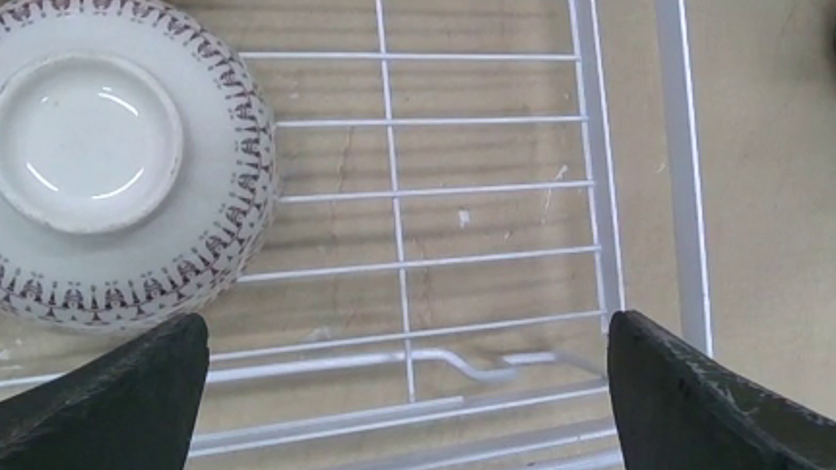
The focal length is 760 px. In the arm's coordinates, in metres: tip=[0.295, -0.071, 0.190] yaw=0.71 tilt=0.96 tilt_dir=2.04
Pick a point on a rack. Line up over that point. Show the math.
Rack: pixel (449, 381)
Where the gripper would land: (287, 300)
Error right in the picture: about 0.072 m
Error up in the picture: about -0.037 m
Picture right, in the arm's axes = (cos(yaw), sin(yaw)) = (cos(0.71), sin(0.71)) = (0.758, 0.652)
Picture up, in the arm's axes = (-sin(yaw), cos(yaw)) = (-0.652, 0.758)
Move = error right * picture right + error up * picture up = 0.072 * (0.758, 0.652) + (-0.037) * (-0.652, 0.758) = (0.079, 0.019) m
Goal = tip + move = (0.295, -0.071) + (0.079, 0.019) = (0.374, -0.052) m
Length of the move = sqrt(0.079^2 + 0.019^2) = 0.081 m
Lined up before the move (within 0.02 m)? 0.081 >= 0.02, so no
